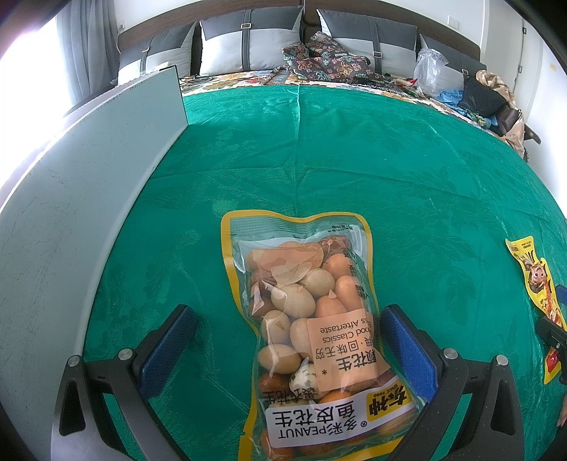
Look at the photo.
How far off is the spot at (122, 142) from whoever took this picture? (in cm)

It's about 13.8 cm away.

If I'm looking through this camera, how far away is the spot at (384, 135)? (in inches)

It's about 8.8 in away.

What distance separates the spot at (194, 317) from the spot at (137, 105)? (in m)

That's roughly 0.200 m.

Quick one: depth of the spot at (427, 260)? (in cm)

Roughly 12.2 cm.

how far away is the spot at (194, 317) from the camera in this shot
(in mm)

105 mm.

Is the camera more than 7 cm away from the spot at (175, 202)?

yes

